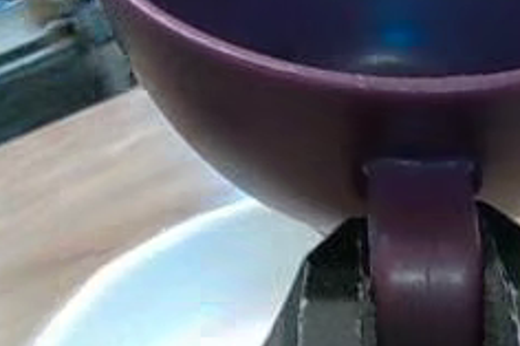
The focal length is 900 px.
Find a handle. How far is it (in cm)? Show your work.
Pixel: (421, 212)
Endpoints: (372, 288), (480, 283)
Size in the image = √((480 - 372)² + (288 - 283)²) = 108 px
Physical size ≈ 1.1 cm
Distance from the camera = focal length · physical size / size in the image = 900 · 1.1 / 108 = 9.2 cm
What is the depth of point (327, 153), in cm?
10.4
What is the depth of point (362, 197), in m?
0.110
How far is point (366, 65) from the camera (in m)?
0.179
